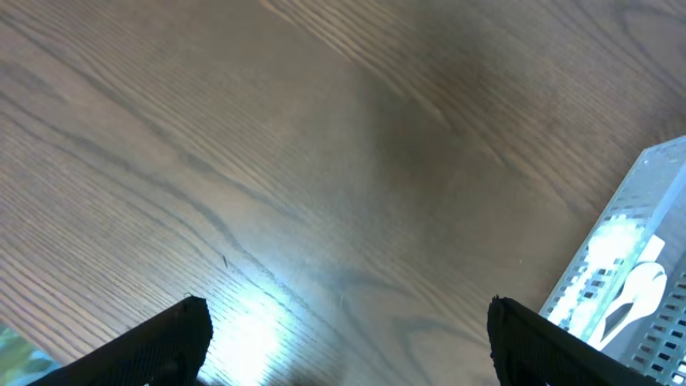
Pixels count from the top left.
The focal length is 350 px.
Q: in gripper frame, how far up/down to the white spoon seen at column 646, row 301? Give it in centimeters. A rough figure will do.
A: Down: 20 cm.
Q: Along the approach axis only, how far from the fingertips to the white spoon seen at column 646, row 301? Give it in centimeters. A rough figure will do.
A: Roughly 21 cm.
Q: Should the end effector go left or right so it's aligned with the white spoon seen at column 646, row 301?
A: Right.
